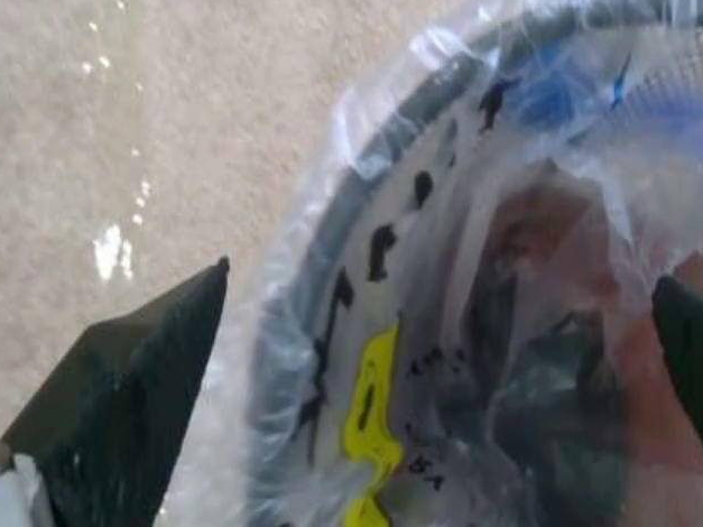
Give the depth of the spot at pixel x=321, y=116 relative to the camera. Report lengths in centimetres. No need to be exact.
Roughly 43 centimetres.
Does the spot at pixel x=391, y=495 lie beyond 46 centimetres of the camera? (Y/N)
N
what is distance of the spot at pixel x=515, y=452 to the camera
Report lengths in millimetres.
The camera is 337 millimetres from the spot at pixel x=515, y=452.
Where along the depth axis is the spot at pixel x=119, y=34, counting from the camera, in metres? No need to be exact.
0.44 metres or so.
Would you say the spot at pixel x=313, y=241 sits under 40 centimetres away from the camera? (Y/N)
Y
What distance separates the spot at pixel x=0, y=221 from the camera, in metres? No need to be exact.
Roughly 0.43 metres from the viewpoint.
